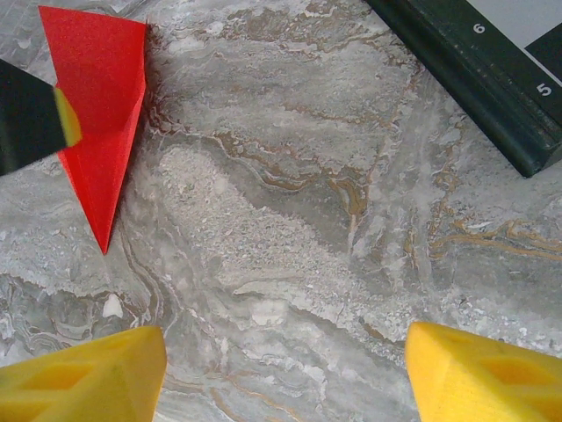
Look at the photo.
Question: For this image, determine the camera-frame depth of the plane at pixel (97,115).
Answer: approx. 28.0 cm

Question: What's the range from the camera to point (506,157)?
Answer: approx. 16.9 cm

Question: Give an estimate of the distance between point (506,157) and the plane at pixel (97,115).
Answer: approx. 29.1 cm

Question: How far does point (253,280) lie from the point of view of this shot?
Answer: approx. 21.5 cm

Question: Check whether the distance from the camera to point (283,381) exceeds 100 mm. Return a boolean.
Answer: true

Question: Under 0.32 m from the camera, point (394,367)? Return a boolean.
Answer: true

